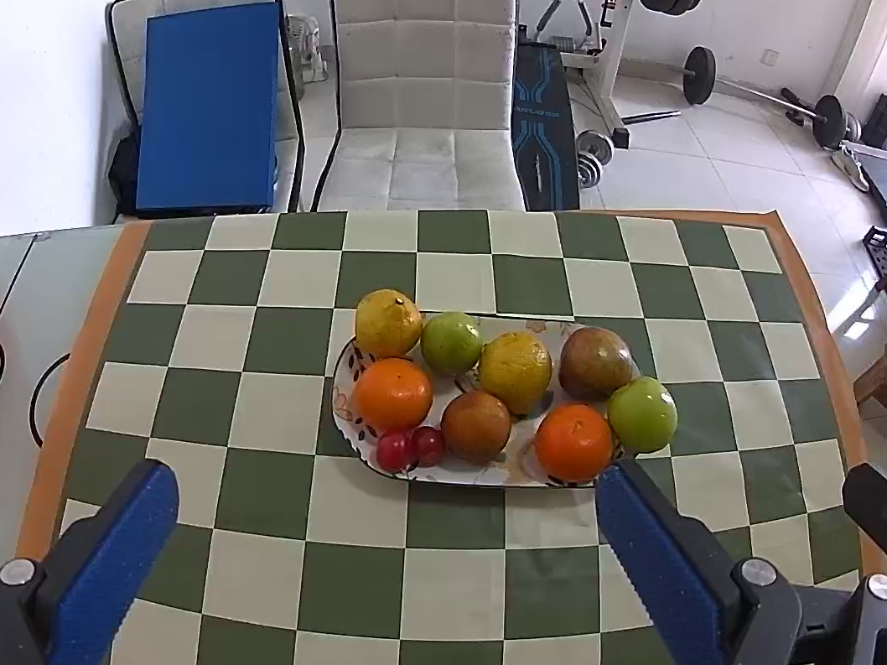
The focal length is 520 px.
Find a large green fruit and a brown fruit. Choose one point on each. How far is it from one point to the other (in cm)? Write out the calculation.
Large green fruit: pixel (641, 410), depth ~ 35.2 cm
Brown fruit: pixel (474, 422), depth ~ 37.4 cm
Difference across the image ~ 12.9 cm
Depth difference = 37.4 - 35.2 = 2.2 cm
Straight-line distance = sqrt(difference across the image**2 + depth difference**2) = sqrt(12.9**2 + 2.2**2) = 13.1 cm
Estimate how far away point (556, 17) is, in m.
1.821
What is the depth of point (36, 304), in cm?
52.8
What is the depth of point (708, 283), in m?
0.504
